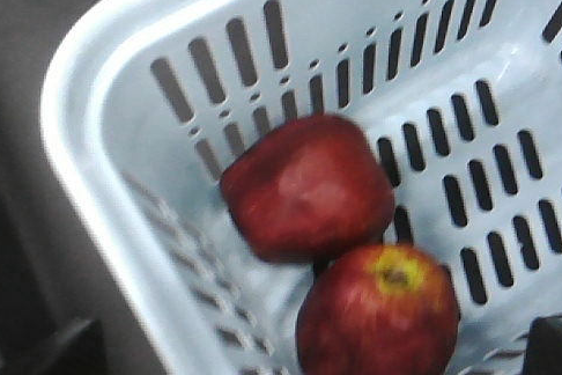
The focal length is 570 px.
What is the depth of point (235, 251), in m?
0.31
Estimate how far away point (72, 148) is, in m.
0.18
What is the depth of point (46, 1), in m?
0.37
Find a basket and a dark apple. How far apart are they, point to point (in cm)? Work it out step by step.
Basket: pixel (514, 88), depth ≈ 35.6 cm
Dark apple: pixel (308, 195), depth ≈ 26.7 cm
Gap across the image ≈ 14.3 cm
Depth gap = 35.6 - 26.7 = 8.9 cm
Distance = sqrt(gap across the image^2 + depth gap^2) = sqrt(14.3^2 + 8.9^2) = 16.8 cm
